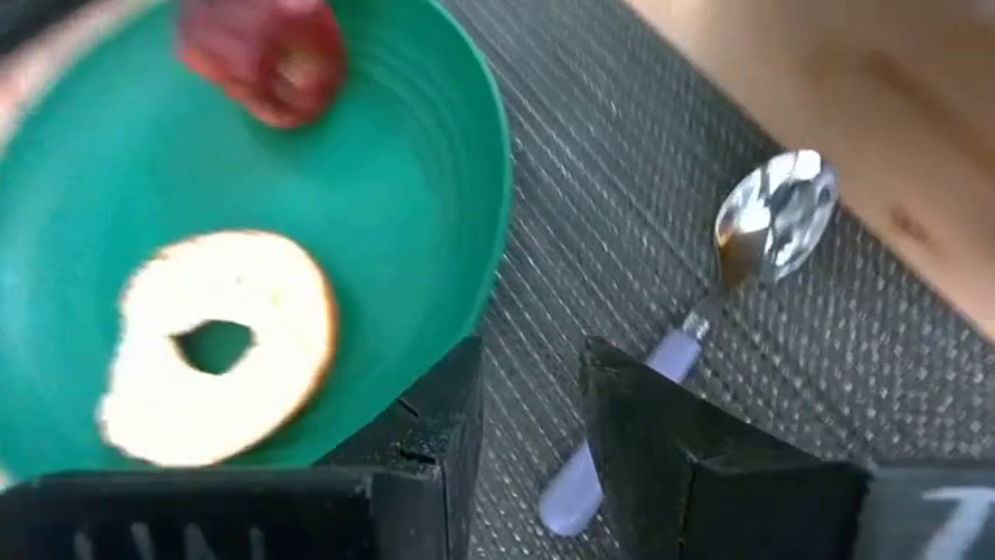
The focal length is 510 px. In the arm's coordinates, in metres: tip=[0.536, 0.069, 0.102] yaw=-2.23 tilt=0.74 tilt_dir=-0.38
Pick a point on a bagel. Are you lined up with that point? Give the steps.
Bagel: at (218, 366)
Spot straight below the gripper: (584, 404)
Gap right in the picture ≈ -0.164 m
Gap up in the picture ≈ 0.020 m
Picture right, in the arm's axes = (cos(yaw), sin(yaw)) = (cos(-2.23), sin(-2.23)) = (-0.612, -0.790)
Picture up, in the arm's axes = (-sin(yaw), cos(yaw)) = (0.790, -0.612)
Move = gap right × picture right + gap up × picture up = -0.164 × (-0.612, -0.790) + 0.020 × (0.790, -0.612) = (0.116, 0.117) m
New position = tip + move = (0.536, 0.069) + (0.116, 0.117) = (0.652, 0.186) m
Distance to move = √(0.116² + 0.117²) = 0.165 m
Lined up (within 0.02 m)? 0.165 ≥ 0.02, so no
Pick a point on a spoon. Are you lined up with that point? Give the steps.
Spoon: at (728, 283)
Spot straight below the gripper: (584, 404)
Gap right in the picture ≈ 0.058 m
Gap up in the picture ≈ 0.045 m
Picture right, in the arm's axes = (cos(yaw), sin(yaw)) = (cos(-2.23), sin(-2.23)) = (-0.612, -0.790)
Picture up, in the arm's axes = (-sin(yaw), cos(yaw)) = (0.790, -0.612)
Move = gap right × picture right + gap up × picture up = 0.058 × (-0.612, -0.790) + 0.045 × (0.790, -0.612) = (0.000, -0.073) m
New position = tip + move = (0.536, 0.069) + (0.000, -0.073) = (0.536, -0.004) m
Distance to move = √(0.000² + (-0.073)²) = 0.073 m
Lined up (within 0.02 m)? 0.073 ≥ 0.02, so no
